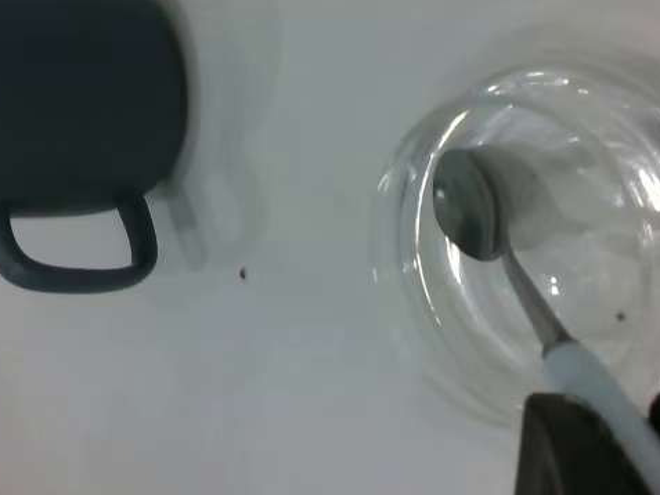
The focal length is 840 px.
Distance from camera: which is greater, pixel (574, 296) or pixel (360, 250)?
pixel (360, 250)
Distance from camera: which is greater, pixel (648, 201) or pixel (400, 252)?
pixel (400, 252)
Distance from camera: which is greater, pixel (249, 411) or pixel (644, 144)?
pixel (249, 411)
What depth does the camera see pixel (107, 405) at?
39.9 centimeters
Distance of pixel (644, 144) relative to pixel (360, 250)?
9.3 centimeters
